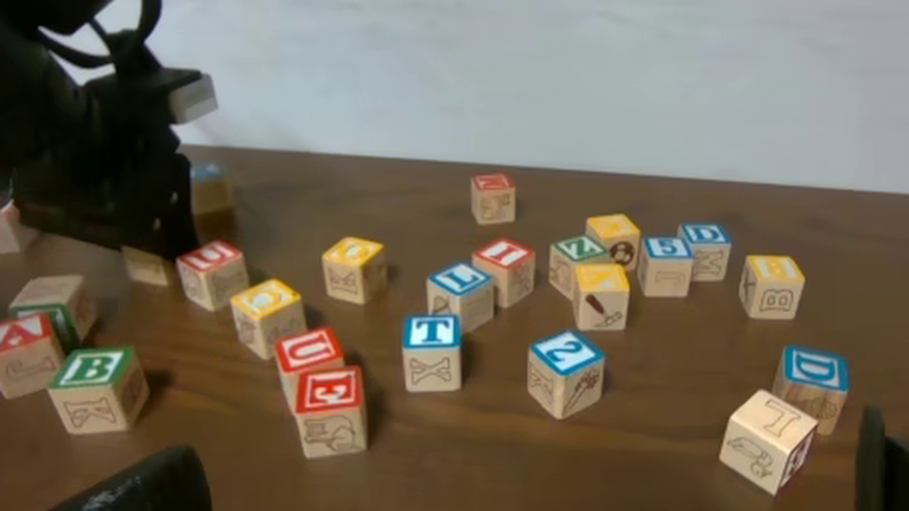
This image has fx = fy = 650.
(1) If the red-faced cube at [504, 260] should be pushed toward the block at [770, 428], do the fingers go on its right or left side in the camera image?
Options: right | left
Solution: left
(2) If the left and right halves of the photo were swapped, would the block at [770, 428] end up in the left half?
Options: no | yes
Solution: yes
